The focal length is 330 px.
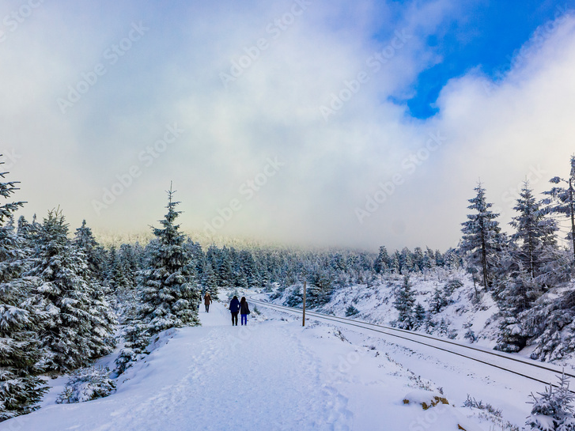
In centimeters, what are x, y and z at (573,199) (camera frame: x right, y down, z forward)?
(1626, -89, 1770)

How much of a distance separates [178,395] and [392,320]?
29986 millimetres

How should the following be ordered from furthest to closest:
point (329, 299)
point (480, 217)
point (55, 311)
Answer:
point (329, 299)
point (480, 217)
point (55, 311)

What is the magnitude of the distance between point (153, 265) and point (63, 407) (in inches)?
516

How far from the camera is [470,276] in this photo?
36.5 meters

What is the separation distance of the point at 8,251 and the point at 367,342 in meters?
22.4

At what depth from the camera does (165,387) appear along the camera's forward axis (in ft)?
31.4

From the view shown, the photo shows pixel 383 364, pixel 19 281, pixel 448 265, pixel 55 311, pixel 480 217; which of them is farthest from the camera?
pixel 448 265

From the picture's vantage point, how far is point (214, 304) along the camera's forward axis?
4771cm

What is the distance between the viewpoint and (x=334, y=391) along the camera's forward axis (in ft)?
28.1

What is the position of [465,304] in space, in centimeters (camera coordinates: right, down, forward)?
(1653, 821, 2991)

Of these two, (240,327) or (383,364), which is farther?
(240,327)

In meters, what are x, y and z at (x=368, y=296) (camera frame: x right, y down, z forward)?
(11.37, 11.05, 45.67)

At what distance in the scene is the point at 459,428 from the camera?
610cm

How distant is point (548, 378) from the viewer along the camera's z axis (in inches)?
530

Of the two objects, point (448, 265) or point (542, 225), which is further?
point (448, 265)

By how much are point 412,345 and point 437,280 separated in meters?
22.8

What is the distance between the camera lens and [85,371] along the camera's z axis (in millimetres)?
14283

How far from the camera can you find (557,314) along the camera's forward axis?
707 inches

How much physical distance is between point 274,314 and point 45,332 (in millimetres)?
30981

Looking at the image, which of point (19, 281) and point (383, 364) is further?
point (383, 364)

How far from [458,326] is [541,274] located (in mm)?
8626

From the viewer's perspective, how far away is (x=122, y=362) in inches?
611
